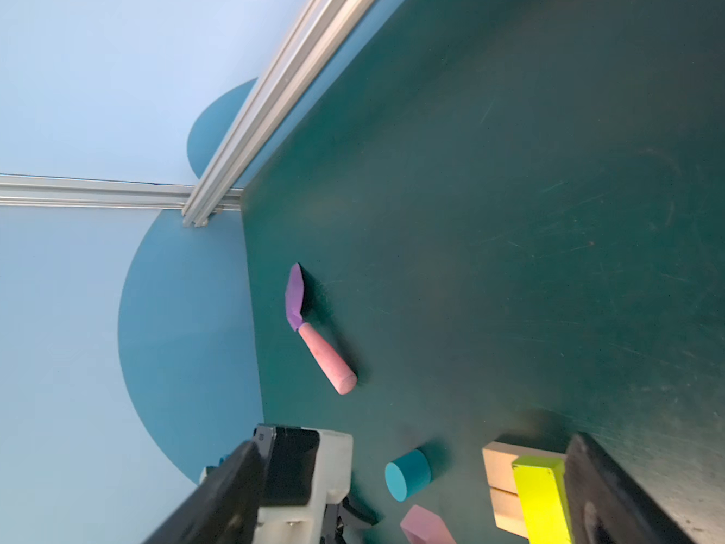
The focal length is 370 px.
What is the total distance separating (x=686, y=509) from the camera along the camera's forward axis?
0.178 m

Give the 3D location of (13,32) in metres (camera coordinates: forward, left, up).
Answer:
(0.361, 0.315, 0.205)

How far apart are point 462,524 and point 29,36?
56.4 centimetres

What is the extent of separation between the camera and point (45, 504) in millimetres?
587

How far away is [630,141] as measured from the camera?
18.3 cm

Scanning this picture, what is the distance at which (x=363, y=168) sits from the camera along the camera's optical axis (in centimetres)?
39.5

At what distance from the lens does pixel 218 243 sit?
2.408ft

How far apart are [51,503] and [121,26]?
0.600 metres

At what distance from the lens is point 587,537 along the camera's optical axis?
0.085m

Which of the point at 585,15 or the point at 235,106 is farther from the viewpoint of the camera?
the point at 235,106

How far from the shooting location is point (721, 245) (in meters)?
0.155

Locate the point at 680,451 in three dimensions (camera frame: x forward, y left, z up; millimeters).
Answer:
(178, -166, -88)

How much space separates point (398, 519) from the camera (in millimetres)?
385

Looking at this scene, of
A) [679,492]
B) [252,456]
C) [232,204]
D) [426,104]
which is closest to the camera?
[252,456]

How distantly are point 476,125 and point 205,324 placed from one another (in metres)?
0.603

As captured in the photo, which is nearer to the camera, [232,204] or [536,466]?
[536,466]

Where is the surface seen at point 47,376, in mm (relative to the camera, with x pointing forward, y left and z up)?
(604, 453, -139)

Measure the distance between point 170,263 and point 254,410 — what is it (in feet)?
0.956

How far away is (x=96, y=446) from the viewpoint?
618 mm

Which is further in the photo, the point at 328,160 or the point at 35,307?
the point at 35,307

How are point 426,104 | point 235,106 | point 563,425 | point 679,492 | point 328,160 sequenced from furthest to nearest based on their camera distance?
point 235,106 > point 328,160 > point 426,104 > point 563,425 > point 679,492

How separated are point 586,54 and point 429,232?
0.167 meters

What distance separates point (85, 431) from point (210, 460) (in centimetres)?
18.5
